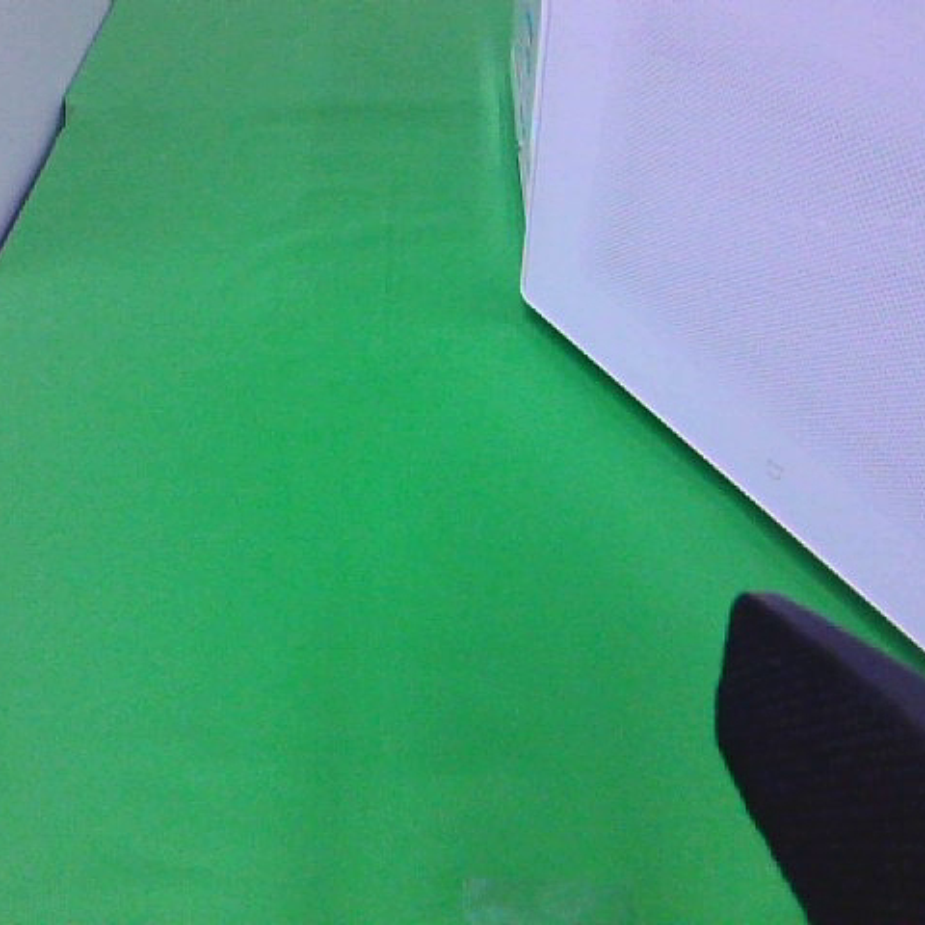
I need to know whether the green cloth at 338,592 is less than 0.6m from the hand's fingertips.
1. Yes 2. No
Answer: 1
